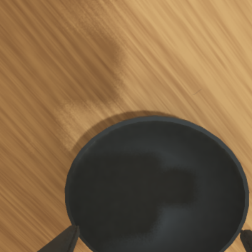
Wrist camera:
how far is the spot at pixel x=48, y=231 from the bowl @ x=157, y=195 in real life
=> They're about 12.0 cm apart.
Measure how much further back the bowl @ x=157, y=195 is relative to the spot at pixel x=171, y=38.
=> Around 4.4 cm, I think.
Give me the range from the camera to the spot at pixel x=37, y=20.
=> Approximately 19.8 cm.
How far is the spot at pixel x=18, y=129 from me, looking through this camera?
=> Roughly 23.3 cm.
